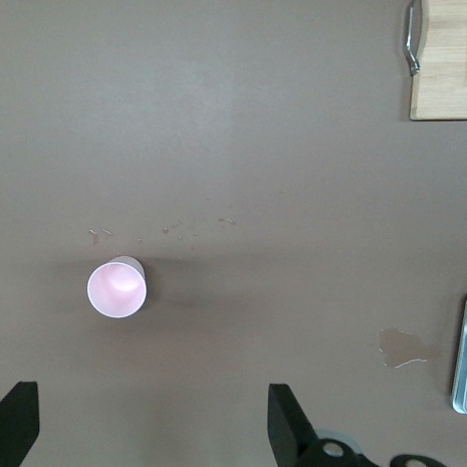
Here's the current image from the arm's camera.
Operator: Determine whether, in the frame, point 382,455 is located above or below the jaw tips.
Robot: below
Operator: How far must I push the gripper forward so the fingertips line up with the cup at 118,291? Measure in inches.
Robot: around 16.1 inches
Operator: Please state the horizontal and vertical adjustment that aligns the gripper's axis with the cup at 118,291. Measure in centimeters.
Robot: left: 8.2 centimeters, then down: 4.2 centimeters
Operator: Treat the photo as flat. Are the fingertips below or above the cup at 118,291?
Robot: below
